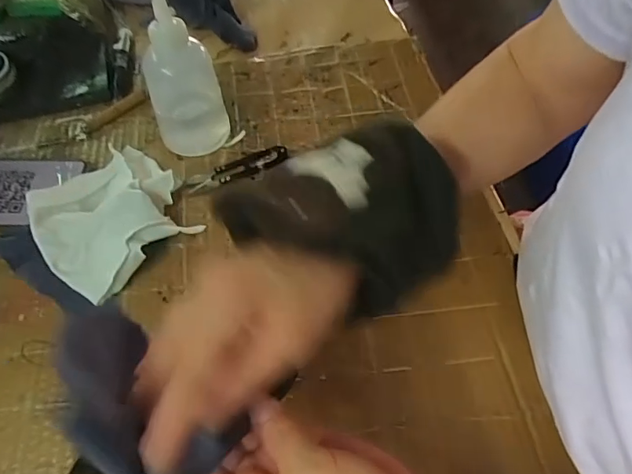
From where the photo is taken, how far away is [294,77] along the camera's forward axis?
52.1cm

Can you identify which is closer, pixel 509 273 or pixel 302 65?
pixel 509 273

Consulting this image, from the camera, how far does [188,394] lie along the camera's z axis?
0.224 metres

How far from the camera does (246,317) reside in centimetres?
23.3

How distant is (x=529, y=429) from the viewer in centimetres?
33.1

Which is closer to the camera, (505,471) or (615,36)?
(615,36)

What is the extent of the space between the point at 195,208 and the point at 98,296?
11.0 centimetres

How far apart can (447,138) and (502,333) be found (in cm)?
15.8

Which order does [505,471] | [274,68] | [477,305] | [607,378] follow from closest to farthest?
1. [607,378]
2. [505,471]
3. [477,305]
4. [274,68]

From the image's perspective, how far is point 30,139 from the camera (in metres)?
0.472

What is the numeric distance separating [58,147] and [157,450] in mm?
359

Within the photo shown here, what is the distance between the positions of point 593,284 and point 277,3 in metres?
0.538

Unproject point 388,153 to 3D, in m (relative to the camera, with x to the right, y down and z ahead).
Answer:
(0.040, -0.047, 0.272)

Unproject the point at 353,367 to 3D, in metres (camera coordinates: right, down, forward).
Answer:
(0.028, 0.096, 0.358)

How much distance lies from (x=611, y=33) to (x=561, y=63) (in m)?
0.048

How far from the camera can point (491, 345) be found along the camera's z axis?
1.190 feet

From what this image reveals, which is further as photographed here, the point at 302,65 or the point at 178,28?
the point at 302,65

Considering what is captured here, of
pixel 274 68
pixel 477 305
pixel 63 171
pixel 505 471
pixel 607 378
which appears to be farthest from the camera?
pixel 274 68

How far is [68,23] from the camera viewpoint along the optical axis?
517 millimetres

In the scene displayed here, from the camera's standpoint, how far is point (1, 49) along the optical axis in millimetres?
499

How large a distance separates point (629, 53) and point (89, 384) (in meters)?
0.314

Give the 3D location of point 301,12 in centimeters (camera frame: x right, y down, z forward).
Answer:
(-1.8, -28.6, 61.8)

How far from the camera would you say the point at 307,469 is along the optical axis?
0.220 m
